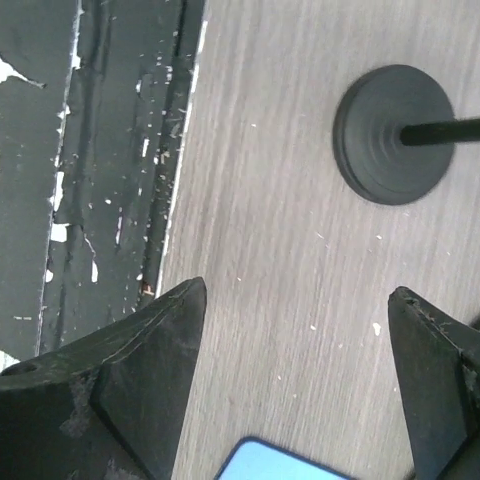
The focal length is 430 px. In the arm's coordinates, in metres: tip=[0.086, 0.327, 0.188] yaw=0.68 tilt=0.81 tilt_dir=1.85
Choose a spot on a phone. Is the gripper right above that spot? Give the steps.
Phone: at (261, 460)
Spot straight below the gripper: (203, 227)
Offset right in the picture ≈ 0.042 m
Offset up in the picture ≈ -0.198 m
Picture right, in the arm's axes = (cos(yaw), sin(yaw)) = (cos(0.68), sin(0.68)) = (0.778, 0.629)
Picture up, in the arm's axes = (-sin(yaw), cos(yaw)) = (-0.629, 0.778)
Move = offset right · picture right + offset up · picture up = 0.042 · (0.778, 0.629) + (-0.198) · (-0.629, 0.778) = (0.157, -0.128) m
Target = tip + move = (0.086, 0.327) + (0.157, -0.128) = (0.243, 0.199) m
Length of the move = √(0.157² + (-0.128)²) = 0.203 m
Lined up (within 0.02 m)? 0.203 ≥ 0.02, so no
